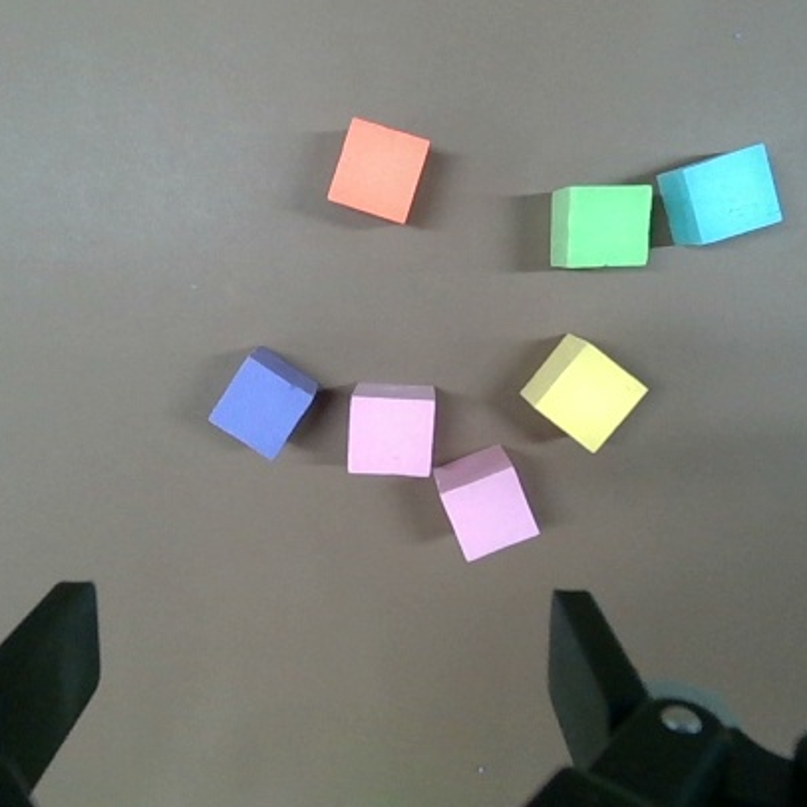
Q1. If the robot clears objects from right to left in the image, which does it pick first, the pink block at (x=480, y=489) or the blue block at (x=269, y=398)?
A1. the pink block

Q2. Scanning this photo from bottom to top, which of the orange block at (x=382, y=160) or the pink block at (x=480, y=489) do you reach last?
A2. the orange block

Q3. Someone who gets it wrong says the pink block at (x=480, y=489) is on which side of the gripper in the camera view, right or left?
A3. left

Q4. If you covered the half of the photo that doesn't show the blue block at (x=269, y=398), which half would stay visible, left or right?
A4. left

